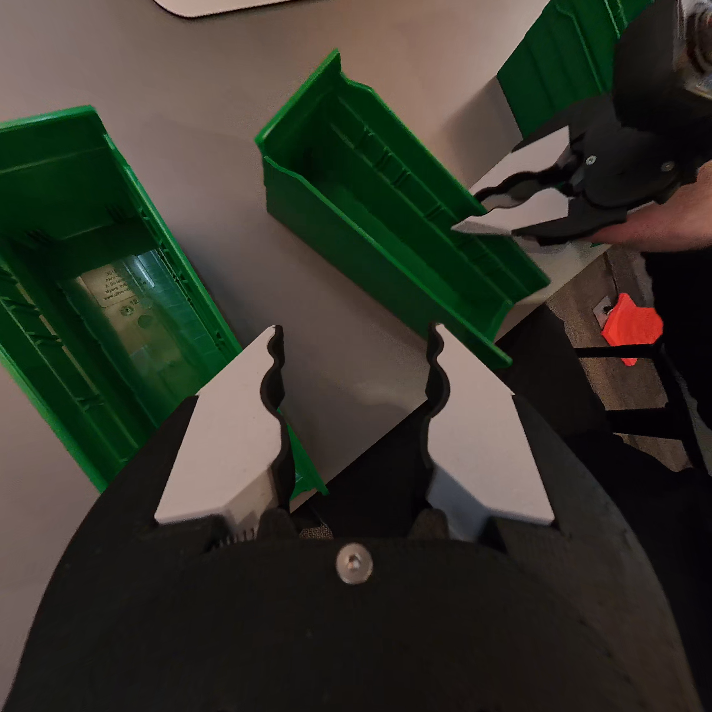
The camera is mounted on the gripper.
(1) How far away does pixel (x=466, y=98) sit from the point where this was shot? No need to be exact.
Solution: approx. 41 cm
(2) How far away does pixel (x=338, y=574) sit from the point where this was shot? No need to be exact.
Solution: approx. 5 cm
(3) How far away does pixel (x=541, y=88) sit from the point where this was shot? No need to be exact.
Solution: approx. 39 cm
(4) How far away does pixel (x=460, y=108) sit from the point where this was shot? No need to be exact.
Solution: approx. 40 cm
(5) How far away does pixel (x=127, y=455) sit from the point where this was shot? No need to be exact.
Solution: approx. 20 cm
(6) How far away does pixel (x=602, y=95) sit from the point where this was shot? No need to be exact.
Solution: approx. 20 cm
